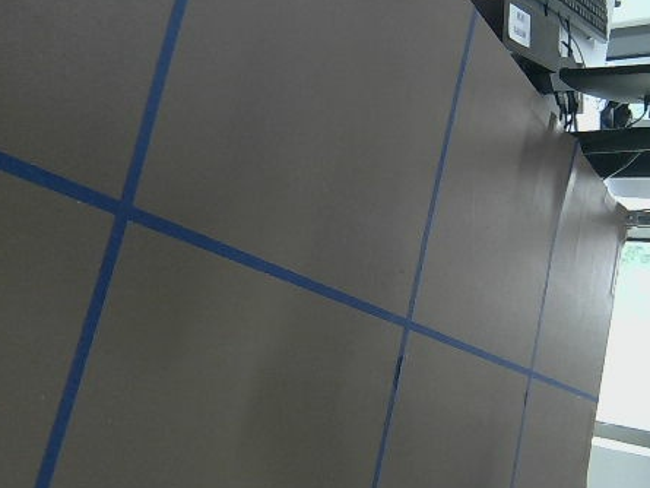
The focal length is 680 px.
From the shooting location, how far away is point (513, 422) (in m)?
1.01

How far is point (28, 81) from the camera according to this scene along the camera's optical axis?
0.40m

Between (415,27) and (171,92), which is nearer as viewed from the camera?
(171,92)

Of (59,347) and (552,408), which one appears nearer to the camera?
(59,347)

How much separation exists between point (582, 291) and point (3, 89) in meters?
1.06

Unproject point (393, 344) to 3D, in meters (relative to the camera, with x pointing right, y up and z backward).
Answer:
(0.075, -0.109, -0.732)

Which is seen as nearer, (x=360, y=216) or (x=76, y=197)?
(x=76, y=197)

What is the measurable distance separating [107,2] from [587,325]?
1.08 metres

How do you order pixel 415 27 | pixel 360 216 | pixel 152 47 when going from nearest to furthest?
pixel 152 47, pixel 360 216, pixel 415 27

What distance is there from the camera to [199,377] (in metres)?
0.52

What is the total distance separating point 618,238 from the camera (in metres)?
1.38

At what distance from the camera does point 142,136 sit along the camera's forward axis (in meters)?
0.47

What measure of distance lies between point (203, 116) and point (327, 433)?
1.067 feet

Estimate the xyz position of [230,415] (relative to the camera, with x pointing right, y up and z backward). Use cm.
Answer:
(-7.7, -13.9, -54.5)

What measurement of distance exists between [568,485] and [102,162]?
1109mm

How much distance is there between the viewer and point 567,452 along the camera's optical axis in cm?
121.6

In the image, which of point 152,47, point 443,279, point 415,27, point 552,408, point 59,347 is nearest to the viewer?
point 59,347

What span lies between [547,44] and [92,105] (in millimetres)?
866

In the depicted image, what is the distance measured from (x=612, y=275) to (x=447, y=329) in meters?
0.69

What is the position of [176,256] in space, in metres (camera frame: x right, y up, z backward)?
(-0.108, -0.009, -0.495)

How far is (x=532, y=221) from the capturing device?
40.09 inches

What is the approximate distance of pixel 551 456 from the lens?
3.764 ft

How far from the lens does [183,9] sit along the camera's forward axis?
48.8cm
